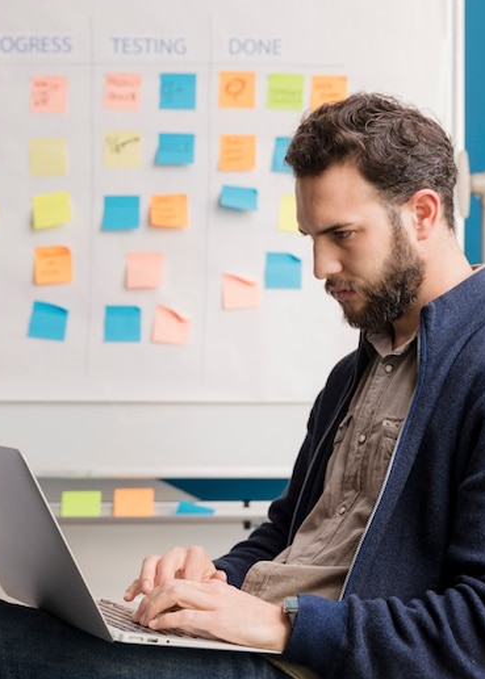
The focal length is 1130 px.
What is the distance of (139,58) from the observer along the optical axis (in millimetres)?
2309

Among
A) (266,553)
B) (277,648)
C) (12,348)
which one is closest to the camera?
(277,648)

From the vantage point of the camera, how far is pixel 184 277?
2.30m

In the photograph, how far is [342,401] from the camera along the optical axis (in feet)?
5.11

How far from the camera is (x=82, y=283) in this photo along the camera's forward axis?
2.30 metres

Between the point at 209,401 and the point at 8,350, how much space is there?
420mm

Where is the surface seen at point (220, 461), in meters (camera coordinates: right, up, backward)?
(-0.05, -0.25, -2.31)

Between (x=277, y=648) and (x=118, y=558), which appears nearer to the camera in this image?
(x=277, y=648)

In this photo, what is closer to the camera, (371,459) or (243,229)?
(371,459)

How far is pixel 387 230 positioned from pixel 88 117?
107 cm

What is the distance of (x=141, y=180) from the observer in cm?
231

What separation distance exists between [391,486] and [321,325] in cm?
109

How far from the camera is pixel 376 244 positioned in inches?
55.7

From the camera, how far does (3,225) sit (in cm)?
229

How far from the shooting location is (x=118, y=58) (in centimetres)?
231

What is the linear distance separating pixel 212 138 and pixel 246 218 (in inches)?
7.0

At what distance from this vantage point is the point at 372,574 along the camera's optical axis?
1243 millimetres

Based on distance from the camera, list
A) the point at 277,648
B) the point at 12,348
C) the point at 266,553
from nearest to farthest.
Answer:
the point at 277,648 → the point at 266,553 → the point at 12,348

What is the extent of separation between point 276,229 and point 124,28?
20.2 inches

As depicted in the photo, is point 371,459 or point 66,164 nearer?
point 371,459

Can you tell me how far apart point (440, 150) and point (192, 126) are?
95cm

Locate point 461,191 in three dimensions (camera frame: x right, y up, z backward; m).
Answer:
(0.43, 0.29, -2.21)

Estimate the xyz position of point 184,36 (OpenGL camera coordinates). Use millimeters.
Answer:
(-118, 618, -2312)
